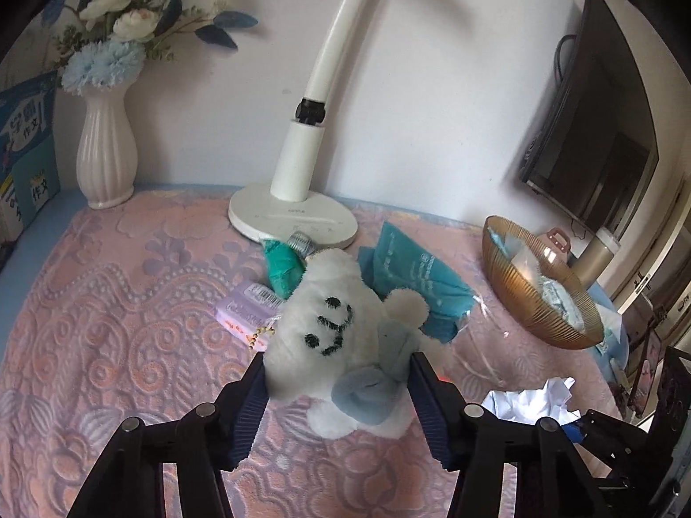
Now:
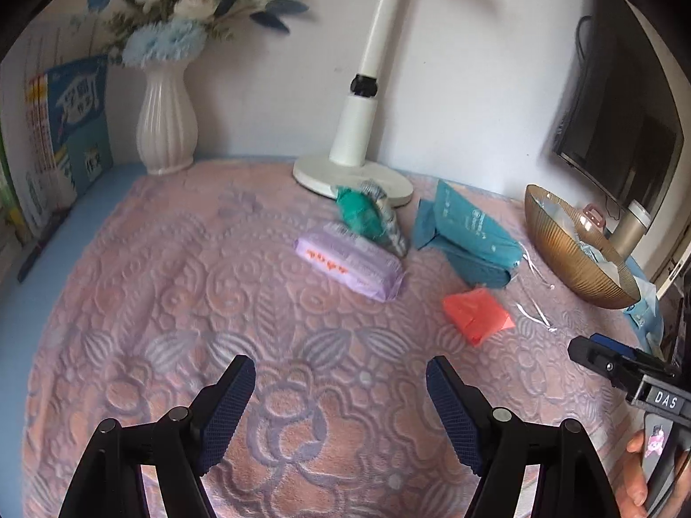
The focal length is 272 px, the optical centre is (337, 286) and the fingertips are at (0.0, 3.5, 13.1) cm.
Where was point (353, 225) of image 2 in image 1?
[277, 288]
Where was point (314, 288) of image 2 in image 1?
[233, 363]
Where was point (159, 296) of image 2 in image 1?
[86, 367]
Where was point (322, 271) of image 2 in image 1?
[242, 342]
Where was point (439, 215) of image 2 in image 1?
[379, 267]
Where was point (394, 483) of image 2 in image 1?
out of view
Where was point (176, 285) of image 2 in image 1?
[102, 355]
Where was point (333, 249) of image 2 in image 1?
[252, 319]
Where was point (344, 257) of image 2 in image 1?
[263, 328]
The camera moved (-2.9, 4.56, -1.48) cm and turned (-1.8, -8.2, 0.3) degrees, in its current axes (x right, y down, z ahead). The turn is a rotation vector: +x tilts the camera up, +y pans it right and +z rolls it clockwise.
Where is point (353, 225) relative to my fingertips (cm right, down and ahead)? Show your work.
Same point in image 1: (277, 288)
Lens distortion: small
Corrected for the turn = (277, 288) rotated by (1.8, 8.2, -0.3) degrees = (317, 280)
Disparity in y = 280 - 225 = 55 px
Pixels from centre = 280 - 286 = -6 px
Depth = (focal length · move down - pixels from centre · move ahead) / disparity = (272 · 4.56 - (-6) · (-1.48)) / 55 = (1240.32 - 8.88) / 55 = 1231.44 / 55 = 22.4 cm
Right of the camera = (x - centre x) · depth / focal length = (353 - 337) · 22.4 / 272 = 1.3 cm
Down from the camera = (y - centre y) · depth / focal length = (225 - 286) · 22.4 / 272 = -5.0 cm
Offset = (right, down, depth) - fingertips = (1.3, -5.0, 22.4) - (0.0, 3.5, 13.1) = (1.3, -8.5, 9.3) cm
Would the fingertips close on that exact spot? no
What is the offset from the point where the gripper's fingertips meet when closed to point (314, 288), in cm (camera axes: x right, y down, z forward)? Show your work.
Same point in image 1: (233, 363)
Lens distortion: too large to triangulate
Estimated depth ≈ 19.7 cm
Right of the camera = (x - centre x) · depth / focal length = (314 - 337) · 19.7 / 272 = -1.7 cm
Down from the camera = (y - centre y) · depth / focal length = (288 - 286) · 19.7 / 272 = 0.1 cm
Offset = (right, down, depth) - fingertips = (-1.7, 0.1, 19.7) - (0.0, 3.5, 13.1) = (-1.7, -3.4, 6.6) cm
Would the fingertips close on that exact spot? no
